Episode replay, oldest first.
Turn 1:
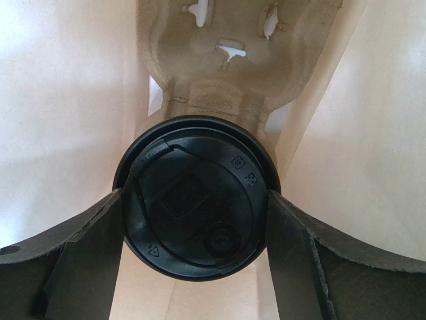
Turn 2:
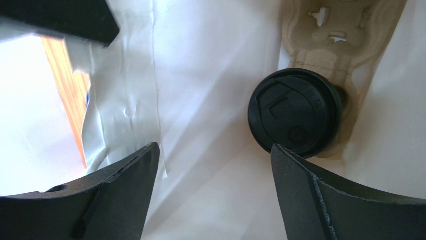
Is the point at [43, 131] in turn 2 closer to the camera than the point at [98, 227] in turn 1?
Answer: no
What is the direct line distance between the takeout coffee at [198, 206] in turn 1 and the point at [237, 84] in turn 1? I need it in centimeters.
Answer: ~8.0 cm
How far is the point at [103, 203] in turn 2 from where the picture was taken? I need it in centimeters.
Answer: ~7.5 cm
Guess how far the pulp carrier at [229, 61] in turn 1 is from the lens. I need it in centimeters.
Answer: ~16.9 cm
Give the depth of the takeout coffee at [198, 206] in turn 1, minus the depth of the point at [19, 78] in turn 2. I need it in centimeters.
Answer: -35.2 cm
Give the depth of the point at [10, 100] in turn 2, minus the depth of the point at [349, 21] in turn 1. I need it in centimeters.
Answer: 29.7 cm
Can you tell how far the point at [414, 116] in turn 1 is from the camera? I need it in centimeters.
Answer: ~20.2 cm
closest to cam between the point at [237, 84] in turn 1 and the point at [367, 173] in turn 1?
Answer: the point at [237, 84] in turn 1
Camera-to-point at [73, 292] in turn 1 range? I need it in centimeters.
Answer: ~8.0 cm
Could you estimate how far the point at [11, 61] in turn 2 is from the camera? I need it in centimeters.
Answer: ~47.3 cm
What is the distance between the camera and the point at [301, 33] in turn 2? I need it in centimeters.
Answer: ~23.9 cm
